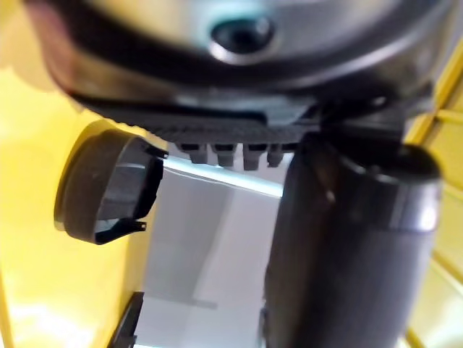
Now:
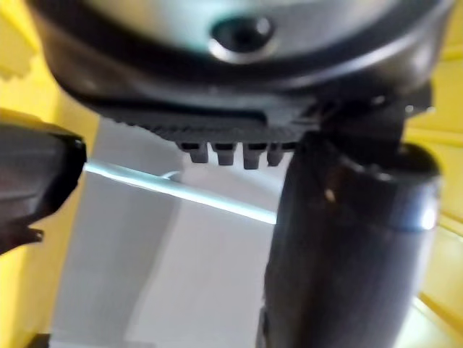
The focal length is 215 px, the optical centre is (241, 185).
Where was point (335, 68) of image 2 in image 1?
on the gripper
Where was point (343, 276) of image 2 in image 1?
on the gripper
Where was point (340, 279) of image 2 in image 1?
on the gripper
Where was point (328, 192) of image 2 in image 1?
on the gripper
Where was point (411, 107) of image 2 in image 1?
on the gripper
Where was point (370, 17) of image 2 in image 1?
on the gripper
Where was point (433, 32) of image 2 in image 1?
on the gripper
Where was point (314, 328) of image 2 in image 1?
on the gripper
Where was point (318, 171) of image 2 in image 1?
on the gripper
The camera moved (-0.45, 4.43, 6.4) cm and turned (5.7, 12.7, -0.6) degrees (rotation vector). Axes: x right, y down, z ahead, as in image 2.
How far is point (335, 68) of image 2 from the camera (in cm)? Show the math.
Match in image 1: it moves with the camera, so can't triangulate
Estimated depth ≈ 4.7 cm
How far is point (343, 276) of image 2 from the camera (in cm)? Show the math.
Match in image 1: it moves with the camera, so can't triangulate
Estimated depth ≈ 5.0 cm
